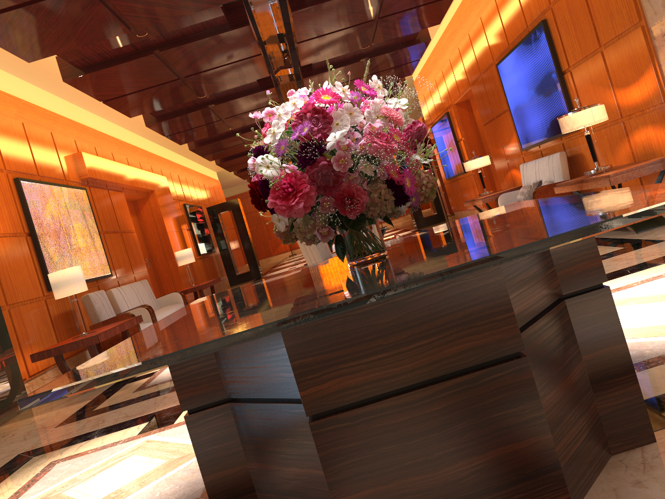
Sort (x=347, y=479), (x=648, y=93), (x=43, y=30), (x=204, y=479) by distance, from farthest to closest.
(x=648, y=93), (x=43, y=30), (x=204, y=479), (x=347, y=479)

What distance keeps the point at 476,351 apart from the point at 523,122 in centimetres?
817

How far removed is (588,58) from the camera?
655 cm

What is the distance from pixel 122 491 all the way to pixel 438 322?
2.08 meters

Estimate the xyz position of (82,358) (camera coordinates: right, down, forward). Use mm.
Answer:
(-3271, 1735, 7538)

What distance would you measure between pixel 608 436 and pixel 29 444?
13.4 ft

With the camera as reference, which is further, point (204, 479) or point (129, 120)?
point (129, 120)

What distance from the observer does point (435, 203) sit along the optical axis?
1740 centimetres

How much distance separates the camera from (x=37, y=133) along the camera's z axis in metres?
8.09

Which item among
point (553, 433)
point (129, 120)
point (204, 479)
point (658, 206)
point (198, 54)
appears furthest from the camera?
point (129, 120)

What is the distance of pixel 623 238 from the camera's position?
5.24m

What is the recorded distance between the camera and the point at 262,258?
2896cm

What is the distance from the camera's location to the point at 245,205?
28.9 metres

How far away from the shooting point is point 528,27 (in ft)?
25.7

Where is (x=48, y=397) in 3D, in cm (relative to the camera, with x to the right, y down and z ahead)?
(-57, 34, 115)

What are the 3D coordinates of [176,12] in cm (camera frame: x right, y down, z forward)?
(-150, -205, 551)

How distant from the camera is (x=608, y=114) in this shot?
6.44m

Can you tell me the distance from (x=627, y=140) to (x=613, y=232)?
1183mm

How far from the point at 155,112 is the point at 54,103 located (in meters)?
1.66

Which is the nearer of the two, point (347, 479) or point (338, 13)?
point (347, 479)

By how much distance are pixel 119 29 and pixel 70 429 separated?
3.62 meters

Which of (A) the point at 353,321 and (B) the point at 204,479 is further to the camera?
(B) the point at 204,479

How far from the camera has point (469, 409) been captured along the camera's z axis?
130 cm
